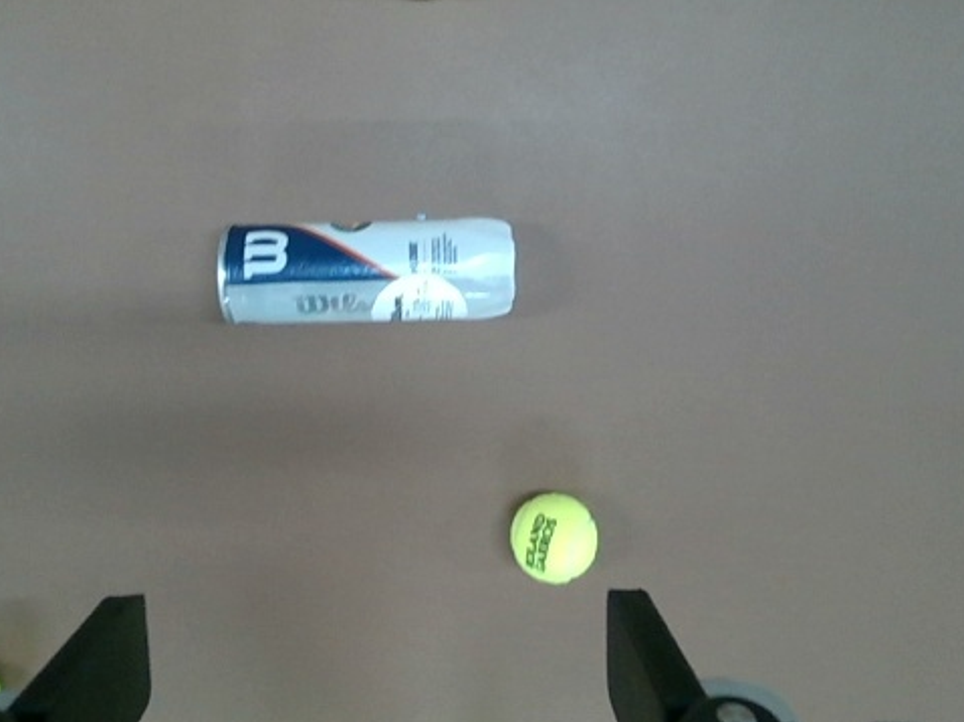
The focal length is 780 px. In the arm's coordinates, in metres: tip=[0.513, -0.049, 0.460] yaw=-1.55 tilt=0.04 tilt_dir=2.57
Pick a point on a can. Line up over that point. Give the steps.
Can: pixel (406, 271)
Spot straight below the gripper: (422, 317)
Gap right in the picture ≈ -0.010 m
Gap up in the picture ≈ 0.035 m
Picture right, in the arm's axes = (cos(yaw), sin(yaw)) = (cos(-1.55), sin(-1.55)) = (0.021, -1.000)
Picture up, in the arm's axes = (-sin(yaw), cos(yaw)) = (1.000, 0.021)
Move = gap right · picture right + gap up · picture up = -0.010 · (0.021, -1.000) + 0.035 · (1.000, 0.021) = (0.035, 0.011) m
Target = tip + move = (0.513, -0.049) + (0.035, 0.011) = (0.548, -0.038) m
Distance to move = √(0.035² + 0.011²) = 0.037 m
Lined up before the move (within 0.02 m)? 0.037 ≥ 0.02, so no
